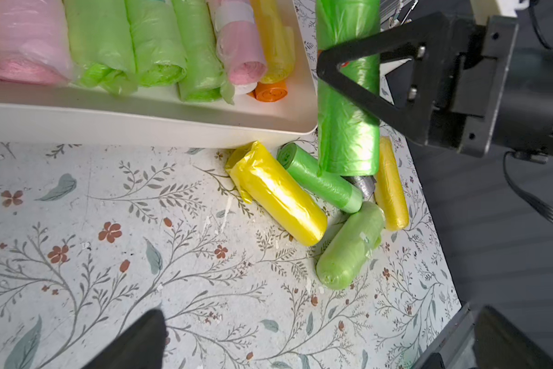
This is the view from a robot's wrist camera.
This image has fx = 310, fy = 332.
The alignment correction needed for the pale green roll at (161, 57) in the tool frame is 14.6 centimetres left and 2.6 centimetres up.
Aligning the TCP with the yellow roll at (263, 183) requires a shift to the left.
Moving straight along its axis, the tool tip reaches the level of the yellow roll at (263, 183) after 23.1 centimetres.
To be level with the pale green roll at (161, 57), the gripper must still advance 23.6 centimetres.
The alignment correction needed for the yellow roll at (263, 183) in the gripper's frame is 5.9 centimetres left and 10.3 centimetres down.
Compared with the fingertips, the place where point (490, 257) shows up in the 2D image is higher.
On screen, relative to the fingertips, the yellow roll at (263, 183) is higher.
